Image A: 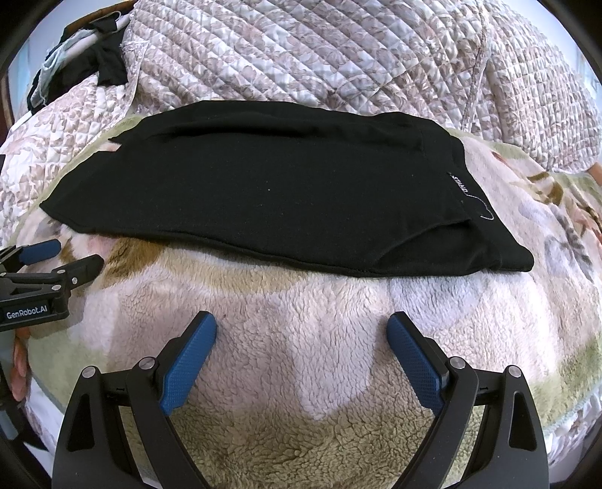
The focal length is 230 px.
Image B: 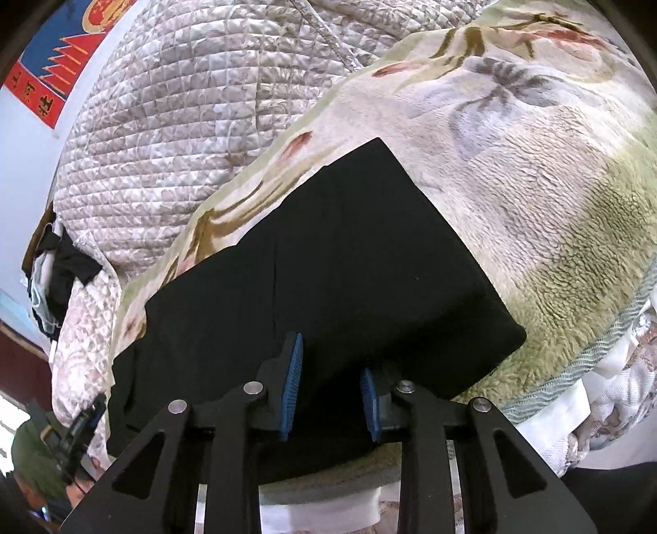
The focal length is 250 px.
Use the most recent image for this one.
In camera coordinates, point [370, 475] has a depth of 9cm.
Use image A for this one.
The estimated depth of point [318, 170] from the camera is 19cm.
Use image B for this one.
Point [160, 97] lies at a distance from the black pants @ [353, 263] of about 51cm.
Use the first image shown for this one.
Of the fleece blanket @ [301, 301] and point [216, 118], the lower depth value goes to the fleece blanket @ [301, 301].
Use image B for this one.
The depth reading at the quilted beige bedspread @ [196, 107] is 36cm.
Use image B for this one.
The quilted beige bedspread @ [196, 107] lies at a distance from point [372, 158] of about 41cm.
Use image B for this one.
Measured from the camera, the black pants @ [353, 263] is 13cm away.
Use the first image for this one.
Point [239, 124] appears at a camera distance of 25cm.
